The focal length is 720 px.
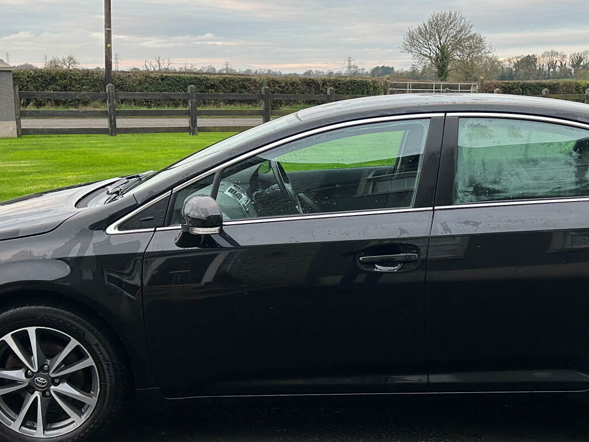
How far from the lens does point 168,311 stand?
3.18 m

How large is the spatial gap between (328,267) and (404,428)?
985 mm

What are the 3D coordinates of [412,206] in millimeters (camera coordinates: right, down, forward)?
(517, -62, 3106)

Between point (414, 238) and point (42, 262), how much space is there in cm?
160

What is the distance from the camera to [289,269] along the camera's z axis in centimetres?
309

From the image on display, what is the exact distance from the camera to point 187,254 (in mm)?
3152

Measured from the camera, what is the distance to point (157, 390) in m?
3.29

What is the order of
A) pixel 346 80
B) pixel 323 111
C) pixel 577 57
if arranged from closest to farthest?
1. pixel 323 111
2. pixel 346 80
3. pixel 577 57

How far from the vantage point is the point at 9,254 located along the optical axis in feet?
10.8

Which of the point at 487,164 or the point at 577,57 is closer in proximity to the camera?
the point at 487,164

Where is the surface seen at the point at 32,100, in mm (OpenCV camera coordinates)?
(-9128, -4245, 26549)

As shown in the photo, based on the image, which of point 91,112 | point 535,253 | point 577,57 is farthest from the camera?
point 577,57

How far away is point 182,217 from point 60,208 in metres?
0.77

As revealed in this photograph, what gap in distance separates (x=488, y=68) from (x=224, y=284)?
4640 centimetres

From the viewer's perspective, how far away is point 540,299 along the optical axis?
9.80 ft

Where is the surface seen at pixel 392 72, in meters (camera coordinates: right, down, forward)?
(6.47, -9.78, 46.73)

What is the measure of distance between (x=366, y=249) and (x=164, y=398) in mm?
1138

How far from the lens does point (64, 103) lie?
29157 millimetres

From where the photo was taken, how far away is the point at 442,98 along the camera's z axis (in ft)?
10.9

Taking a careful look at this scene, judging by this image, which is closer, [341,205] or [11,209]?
[341,205]

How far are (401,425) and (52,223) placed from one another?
1.89 m

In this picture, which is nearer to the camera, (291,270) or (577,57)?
(291,270)

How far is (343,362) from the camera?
316 centimetres
